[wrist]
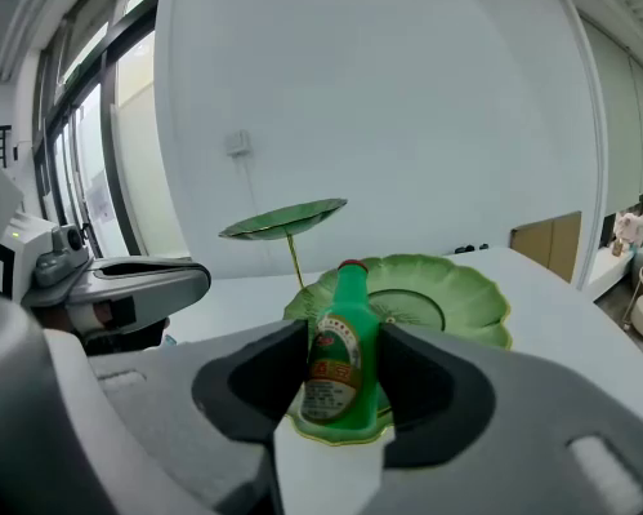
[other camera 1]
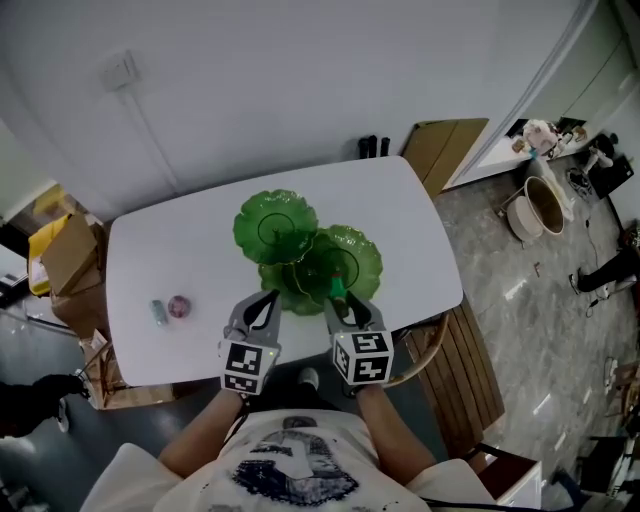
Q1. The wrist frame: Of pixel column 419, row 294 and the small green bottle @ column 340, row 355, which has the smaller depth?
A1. The small green bottle @ column 340, row 355

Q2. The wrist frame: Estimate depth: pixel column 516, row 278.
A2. 34.9 centimetres

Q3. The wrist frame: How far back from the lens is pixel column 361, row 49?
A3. 42.5 centimetres

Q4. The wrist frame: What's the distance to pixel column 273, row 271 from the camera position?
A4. 81.0 centimetres

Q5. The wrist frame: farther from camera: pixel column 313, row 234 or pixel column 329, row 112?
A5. Pixel column 313, row 234

